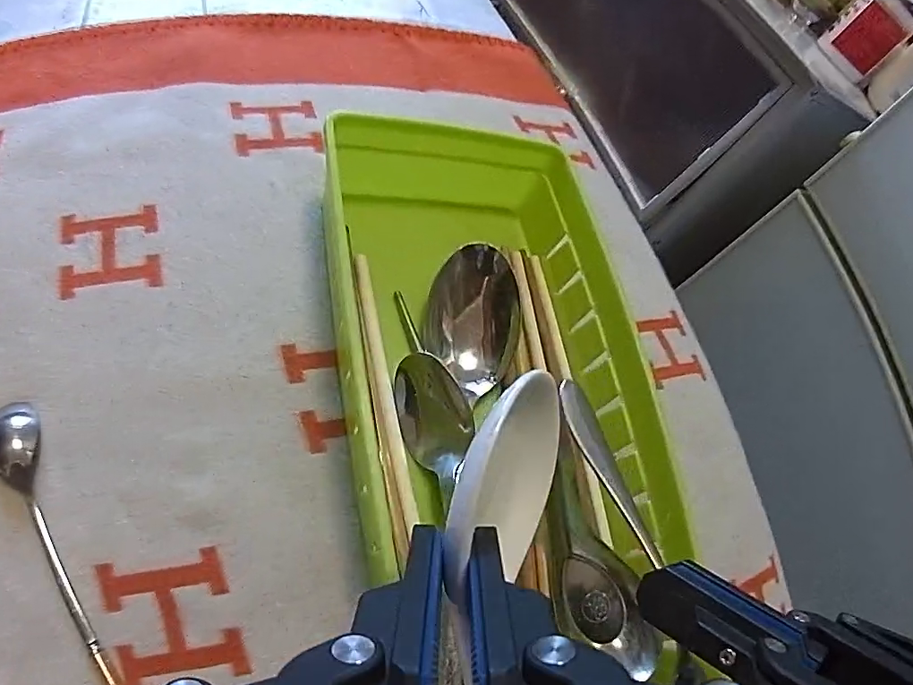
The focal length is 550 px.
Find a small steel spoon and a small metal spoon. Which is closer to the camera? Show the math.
Small steel spoon: pixel (473, 307), depth ≈ 21.7 cm
Small metal spoon: pixel (15, 432), depth ≈ 15.0 cm
Depths: 15.0 < 21.7
Closer: small metal spoon
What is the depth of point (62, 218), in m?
0.188
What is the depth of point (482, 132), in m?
0.233
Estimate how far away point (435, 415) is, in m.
0.202
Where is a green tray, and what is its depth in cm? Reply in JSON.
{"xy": [413, 190], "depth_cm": 25.0}
